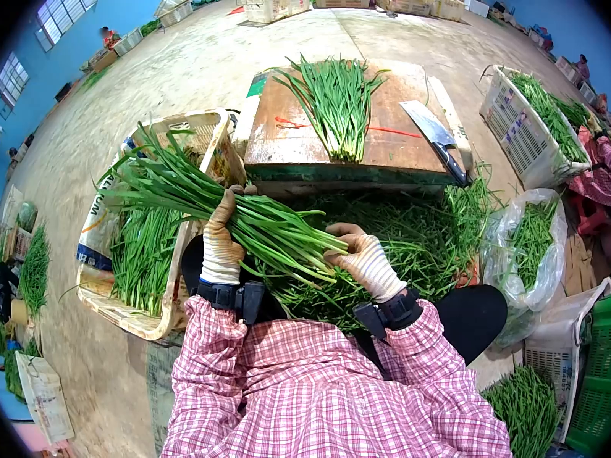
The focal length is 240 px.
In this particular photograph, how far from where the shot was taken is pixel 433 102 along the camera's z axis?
554 millimetres

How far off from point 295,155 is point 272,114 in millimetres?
156

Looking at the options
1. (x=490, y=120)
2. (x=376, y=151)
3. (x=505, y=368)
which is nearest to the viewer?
(x=376, y=151)

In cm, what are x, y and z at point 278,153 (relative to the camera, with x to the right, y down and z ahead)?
(-6.0, -16.7, 50.0)

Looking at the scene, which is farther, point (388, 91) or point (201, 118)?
point (201, 118)

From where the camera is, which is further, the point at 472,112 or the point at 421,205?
the point at 472,112

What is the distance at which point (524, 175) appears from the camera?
80.7 centimetres

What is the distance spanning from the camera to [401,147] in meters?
0.493

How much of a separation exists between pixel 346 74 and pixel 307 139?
28.3 cm

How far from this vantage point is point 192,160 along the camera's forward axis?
0.789 metres

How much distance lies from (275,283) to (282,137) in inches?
17.34

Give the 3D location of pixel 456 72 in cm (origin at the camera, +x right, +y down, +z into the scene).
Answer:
(114.6, -122.4, 122.0)

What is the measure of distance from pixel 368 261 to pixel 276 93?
0.521 m

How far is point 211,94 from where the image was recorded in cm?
122.5

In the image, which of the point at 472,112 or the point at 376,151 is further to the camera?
the point at 472,112

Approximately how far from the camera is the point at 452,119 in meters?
0.544

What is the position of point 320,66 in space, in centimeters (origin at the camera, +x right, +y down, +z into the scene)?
(4.4, -53.2, 62.9)

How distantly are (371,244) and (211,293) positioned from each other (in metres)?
0.255

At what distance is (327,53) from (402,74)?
42.13 inches

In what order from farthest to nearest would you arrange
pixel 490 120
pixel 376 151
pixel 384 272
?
1. pixel 490 120
2. pixel 376 151
3. pixel 384 272

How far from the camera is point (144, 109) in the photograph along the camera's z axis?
4.252 feet

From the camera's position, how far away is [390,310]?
0.323 meters

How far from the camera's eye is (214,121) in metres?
0.648
